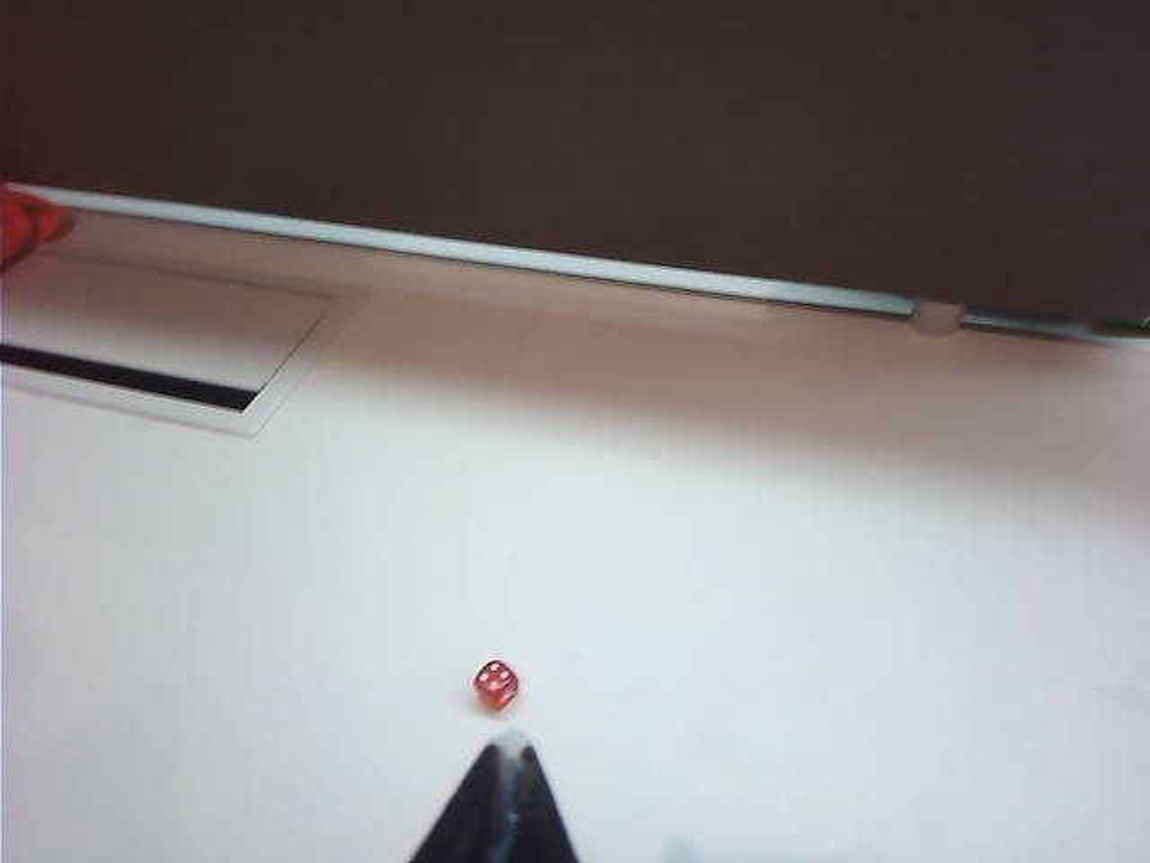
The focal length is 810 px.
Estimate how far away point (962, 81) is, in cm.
32.2
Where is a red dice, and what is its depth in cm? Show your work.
Location: (498, 684)
Endpoints: (480, 670), (513, 704)
Span in the image = √((513 − 480)² + (704 − 670)²) = 47 px
True span ≈ 1.7 cm
Depth = focal length × true span / span in the image = 810 × 1.7 / 47 = 29.3 cm
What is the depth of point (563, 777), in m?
0.276
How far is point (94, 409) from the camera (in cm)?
42.0
